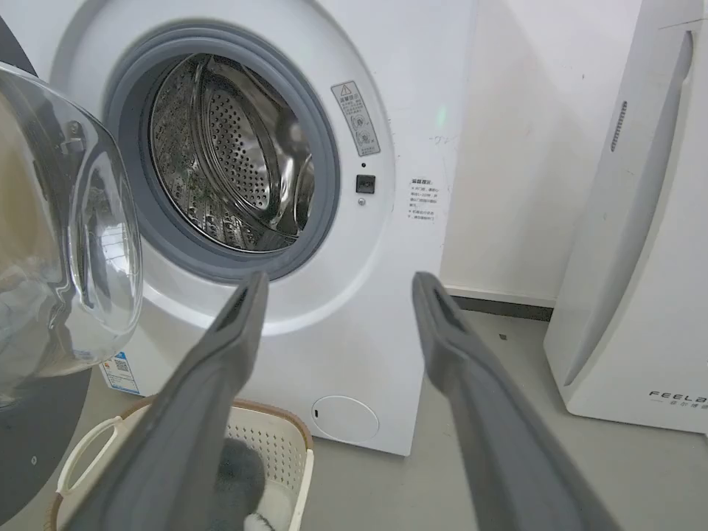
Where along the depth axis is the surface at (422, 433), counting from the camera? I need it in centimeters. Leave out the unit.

69.4

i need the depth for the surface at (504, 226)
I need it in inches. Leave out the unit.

35.8

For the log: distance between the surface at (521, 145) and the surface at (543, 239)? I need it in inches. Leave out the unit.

9.3

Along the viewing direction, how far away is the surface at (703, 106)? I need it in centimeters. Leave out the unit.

44.7

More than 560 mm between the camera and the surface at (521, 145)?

yes

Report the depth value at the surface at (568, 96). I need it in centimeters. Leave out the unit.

76.3

